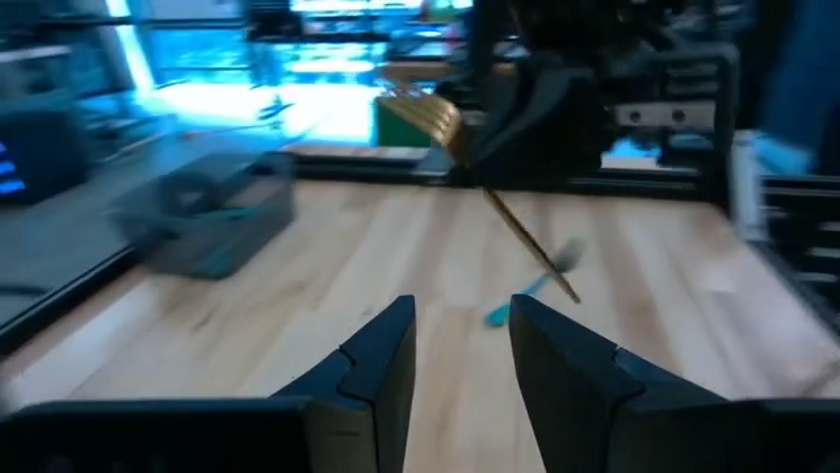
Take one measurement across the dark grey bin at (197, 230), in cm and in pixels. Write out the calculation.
Actual span ≈ 20.1 cm
Opposite edges: (137, 253), (293, 179)
Span in the image = √((293 − 137)² + (253 − 179)²) = 173 px
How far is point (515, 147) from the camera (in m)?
0.219
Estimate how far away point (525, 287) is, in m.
0.447
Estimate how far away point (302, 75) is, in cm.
363.7
